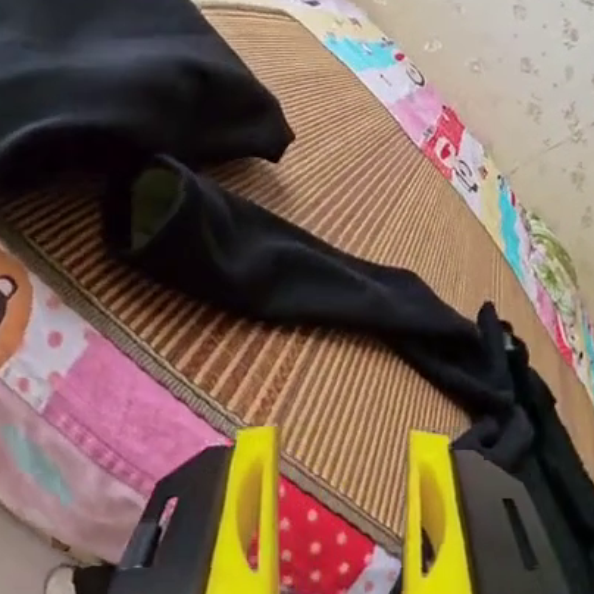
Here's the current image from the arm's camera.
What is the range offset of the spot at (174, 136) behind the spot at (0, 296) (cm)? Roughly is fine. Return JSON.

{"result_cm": 8}

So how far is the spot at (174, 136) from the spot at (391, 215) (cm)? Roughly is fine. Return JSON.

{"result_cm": 41}

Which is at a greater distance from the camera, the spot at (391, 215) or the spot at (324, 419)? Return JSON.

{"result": "spot at (391, 215)"}

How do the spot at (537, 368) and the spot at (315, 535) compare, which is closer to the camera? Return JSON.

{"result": "spot at (315, 535)"}

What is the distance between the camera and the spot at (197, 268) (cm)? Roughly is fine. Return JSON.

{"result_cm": 28}

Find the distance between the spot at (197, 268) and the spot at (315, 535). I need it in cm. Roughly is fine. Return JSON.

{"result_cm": 20}

